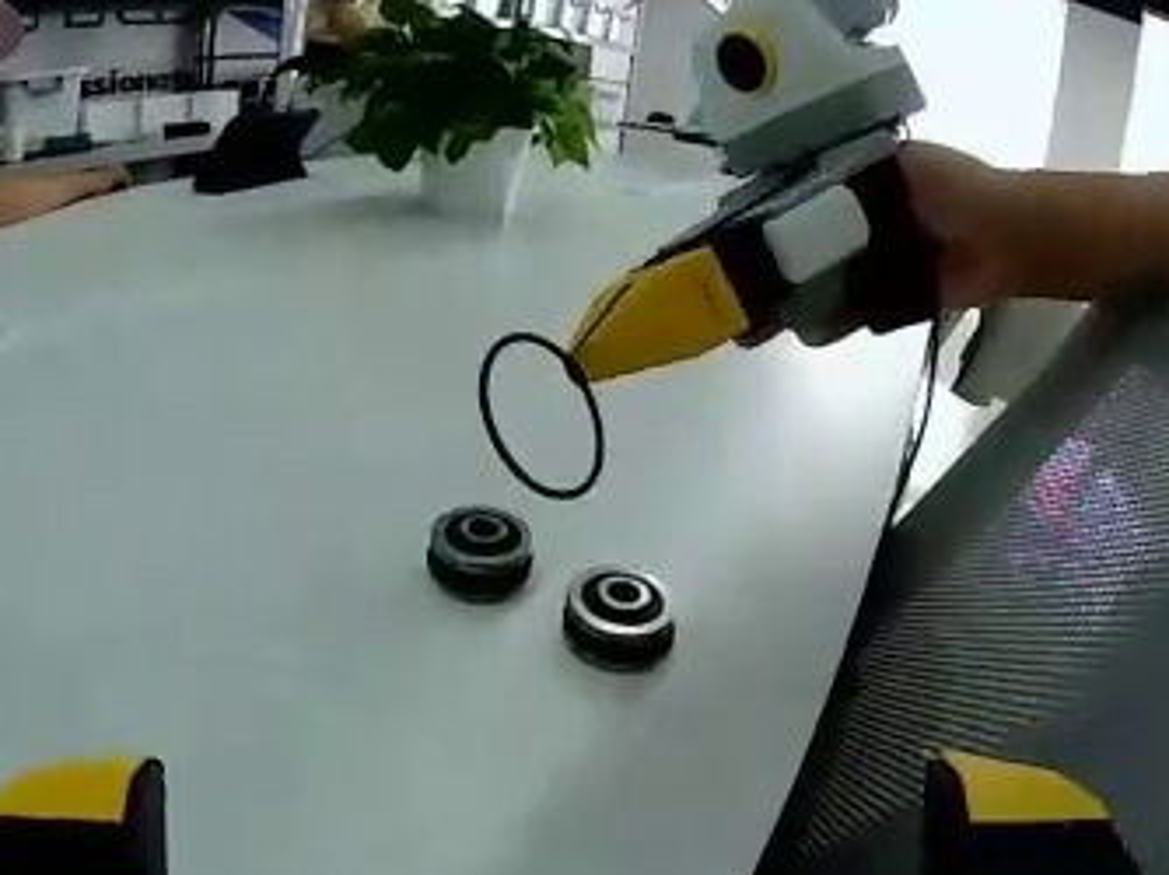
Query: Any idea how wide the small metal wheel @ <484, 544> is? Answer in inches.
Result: 1.6 inches
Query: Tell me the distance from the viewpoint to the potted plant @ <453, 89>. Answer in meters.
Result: 0.846 meters
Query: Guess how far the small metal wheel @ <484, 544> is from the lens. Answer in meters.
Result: 0.289 meters
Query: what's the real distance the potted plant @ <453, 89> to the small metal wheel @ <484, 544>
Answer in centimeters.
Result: 73.7 centimeters
